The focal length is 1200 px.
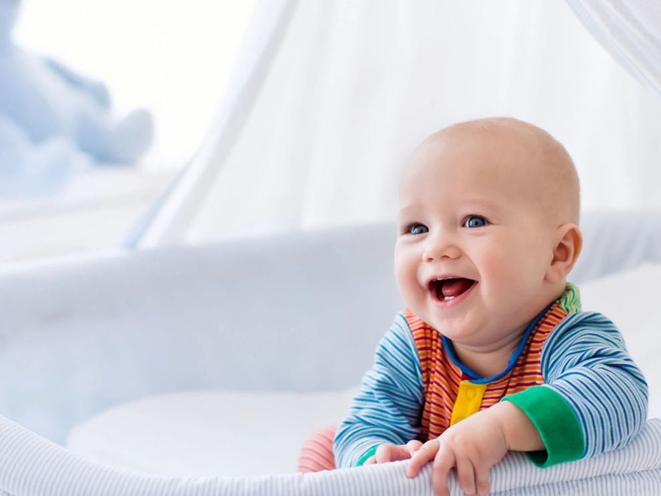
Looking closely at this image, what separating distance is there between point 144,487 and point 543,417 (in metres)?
0.34

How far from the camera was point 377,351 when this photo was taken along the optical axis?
134cm

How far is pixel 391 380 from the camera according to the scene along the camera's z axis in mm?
1305

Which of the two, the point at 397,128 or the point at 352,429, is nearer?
the point at 352,429

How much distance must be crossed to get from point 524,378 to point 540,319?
64mm

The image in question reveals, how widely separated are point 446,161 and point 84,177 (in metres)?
1.23

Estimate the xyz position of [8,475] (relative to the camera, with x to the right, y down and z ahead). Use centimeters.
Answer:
(-27, 19, 99)

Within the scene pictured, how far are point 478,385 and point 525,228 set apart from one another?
177 mm

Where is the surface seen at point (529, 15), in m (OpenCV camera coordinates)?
(0.31, -0.37, 1.91)

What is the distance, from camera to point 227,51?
2.74 meters

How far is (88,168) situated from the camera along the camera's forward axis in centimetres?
231

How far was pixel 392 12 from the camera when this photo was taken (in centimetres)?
182

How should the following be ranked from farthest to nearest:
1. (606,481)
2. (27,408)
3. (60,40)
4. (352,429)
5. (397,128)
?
(60,40), (397,128), (27,408), (352,429), (606,481)

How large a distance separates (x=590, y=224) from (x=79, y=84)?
1032 millimetres

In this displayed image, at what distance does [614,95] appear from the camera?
1.97 metres

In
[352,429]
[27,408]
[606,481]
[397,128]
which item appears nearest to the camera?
[606,481]

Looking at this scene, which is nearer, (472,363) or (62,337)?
(472,363)

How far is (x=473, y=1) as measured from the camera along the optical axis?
6.16 ft

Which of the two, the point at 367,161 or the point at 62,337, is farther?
the point at 367,161

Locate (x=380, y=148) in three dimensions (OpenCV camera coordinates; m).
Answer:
(0.08, -0.16, 1.93)

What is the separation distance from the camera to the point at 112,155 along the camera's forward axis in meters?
2.33

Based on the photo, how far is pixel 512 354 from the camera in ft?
4.07

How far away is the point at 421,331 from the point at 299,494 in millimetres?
381
